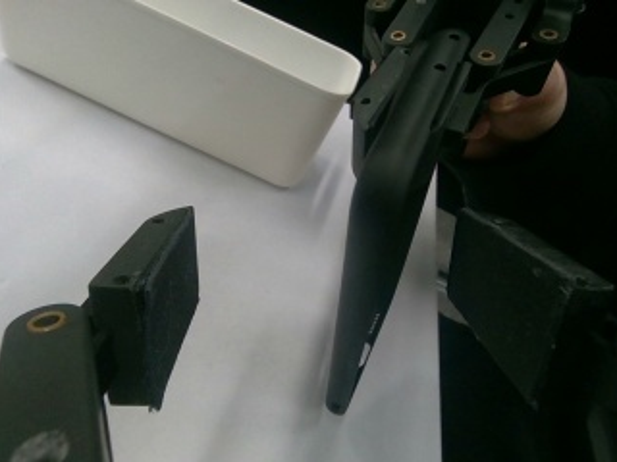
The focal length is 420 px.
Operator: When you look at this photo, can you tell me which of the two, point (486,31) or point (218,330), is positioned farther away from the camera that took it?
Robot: point (218,330)
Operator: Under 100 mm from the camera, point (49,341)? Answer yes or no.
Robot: yes
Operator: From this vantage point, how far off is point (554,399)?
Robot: around 79 mm
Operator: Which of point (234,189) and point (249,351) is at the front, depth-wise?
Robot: point (249,351)
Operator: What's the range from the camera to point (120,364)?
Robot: around 71 mm
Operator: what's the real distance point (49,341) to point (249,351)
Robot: around 175 mm
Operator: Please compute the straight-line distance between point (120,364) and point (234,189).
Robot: around 256 mm
